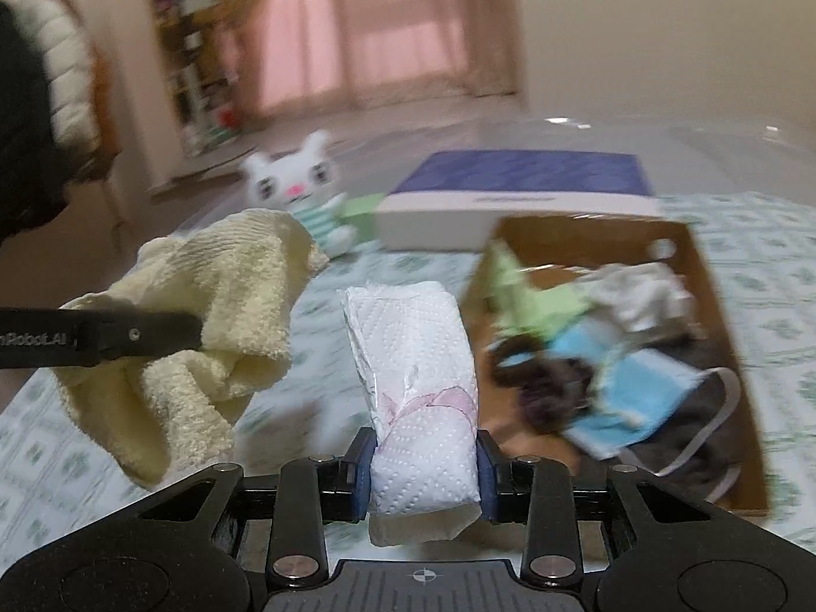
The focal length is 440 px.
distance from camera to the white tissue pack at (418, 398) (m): 0.145
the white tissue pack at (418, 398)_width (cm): 3.5
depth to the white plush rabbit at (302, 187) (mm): 531
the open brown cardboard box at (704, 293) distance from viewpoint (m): 0.338
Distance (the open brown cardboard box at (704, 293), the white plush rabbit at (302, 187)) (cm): 47.8
